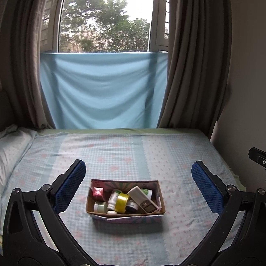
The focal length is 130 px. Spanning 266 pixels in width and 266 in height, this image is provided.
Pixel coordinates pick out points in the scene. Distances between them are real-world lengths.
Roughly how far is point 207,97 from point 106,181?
41.00 inches

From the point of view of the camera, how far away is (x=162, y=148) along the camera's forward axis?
34.37 inches

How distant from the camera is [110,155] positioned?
2.653 ft

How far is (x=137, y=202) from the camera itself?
0.50m

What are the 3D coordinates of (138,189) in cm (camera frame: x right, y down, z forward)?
(2.1, 24.4, 50.3)

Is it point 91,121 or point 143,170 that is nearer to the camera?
point 143,170

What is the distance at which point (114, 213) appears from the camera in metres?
0.46

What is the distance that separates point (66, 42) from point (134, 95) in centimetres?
84.7

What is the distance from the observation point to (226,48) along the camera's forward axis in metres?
0.65

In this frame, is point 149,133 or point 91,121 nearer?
point 149,133

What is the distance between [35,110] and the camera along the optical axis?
2.741 feet

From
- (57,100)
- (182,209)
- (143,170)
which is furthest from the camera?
(57,100)

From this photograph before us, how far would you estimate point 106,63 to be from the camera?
933 millimetres

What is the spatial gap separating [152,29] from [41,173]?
1.37 metres

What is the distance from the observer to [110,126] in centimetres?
127.8

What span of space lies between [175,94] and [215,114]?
449mm

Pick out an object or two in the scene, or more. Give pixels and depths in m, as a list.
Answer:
- yellow tape roll (122, 202): 0.471 m
- cardboard box (126, 217): 0.410 m
- red packet (98, 191): 0.483 m
- bed (159, 155): 0.817 m
- blue cloth (102, 92): 1.076 m

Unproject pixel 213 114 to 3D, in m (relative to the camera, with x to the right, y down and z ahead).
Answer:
(0.753, -0.166, 0.995)
